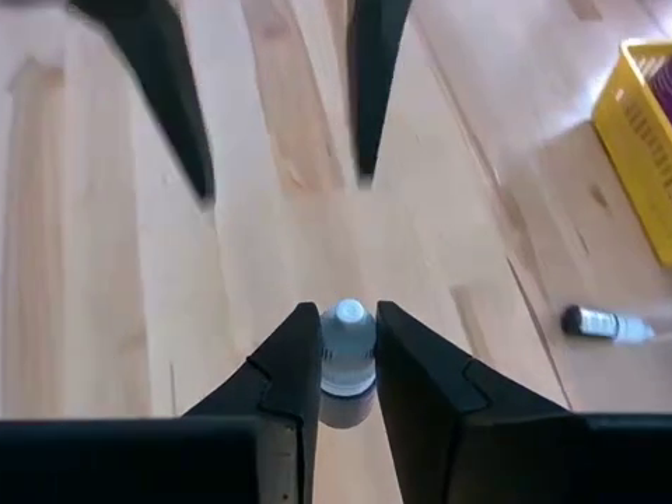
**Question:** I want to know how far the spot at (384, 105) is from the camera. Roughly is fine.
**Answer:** ~13 centimetres

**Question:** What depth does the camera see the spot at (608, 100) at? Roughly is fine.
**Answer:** ~32 centimetres

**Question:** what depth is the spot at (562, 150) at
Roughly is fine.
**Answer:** ~33 centimetres

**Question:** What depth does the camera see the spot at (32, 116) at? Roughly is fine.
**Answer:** ~29 centimetres

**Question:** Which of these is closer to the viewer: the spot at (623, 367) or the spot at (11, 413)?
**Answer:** the spot at (11, 413)

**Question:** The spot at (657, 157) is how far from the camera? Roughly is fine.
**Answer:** ~29 centimetres

